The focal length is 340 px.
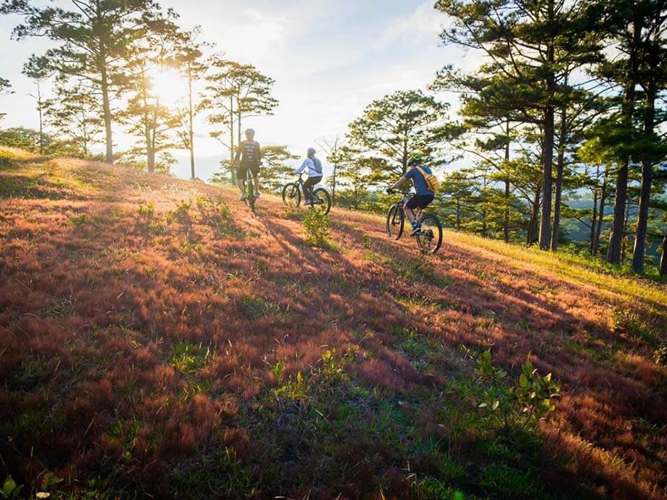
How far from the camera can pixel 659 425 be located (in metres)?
4.55

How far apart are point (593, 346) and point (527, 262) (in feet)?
28.7

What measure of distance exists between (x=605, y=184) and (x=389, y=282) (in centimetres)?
3998

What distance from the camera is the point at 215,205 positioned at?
1353cm

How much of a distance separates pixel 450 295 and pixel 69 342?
23.2 feet

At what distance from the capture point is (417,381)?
4.57 m

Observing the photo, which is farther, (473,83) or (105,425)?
(473,83)

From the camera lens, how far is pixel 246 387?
3.73 m

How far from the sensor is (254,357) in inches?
169

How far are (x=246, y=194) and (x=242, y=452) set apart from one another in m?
13.0

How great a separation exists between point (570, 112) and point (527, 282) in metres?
20.5

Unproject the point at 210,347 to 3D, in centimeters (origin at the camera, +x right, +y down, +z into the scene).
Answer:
(-162, 129, 442)

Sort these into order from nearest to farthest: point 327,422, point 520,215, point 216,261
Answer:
point 327,422
point 216,261
point 520,215

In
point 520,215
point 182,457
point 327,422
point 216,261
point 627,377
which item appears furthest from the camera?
point 520,215

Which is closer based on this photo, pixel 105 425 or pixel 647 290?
pixel 105 425

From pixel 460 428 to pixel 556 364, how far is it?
10.1ft

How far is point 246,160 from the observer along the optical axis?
1411 cm

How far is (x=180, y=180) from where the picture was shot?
2474 centimetres

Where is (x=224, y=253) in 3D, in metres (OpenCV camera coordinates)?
(-2.65, 0.08, 8.17)

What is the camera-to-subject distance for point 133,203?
1195cm

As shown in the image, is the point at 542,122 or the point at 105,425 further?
the point at 542,122

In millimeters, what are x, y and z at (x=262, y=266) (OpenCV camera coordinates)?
(-1627, 377, 7745)

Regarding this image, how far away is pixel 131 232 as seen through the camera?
27.9 ft
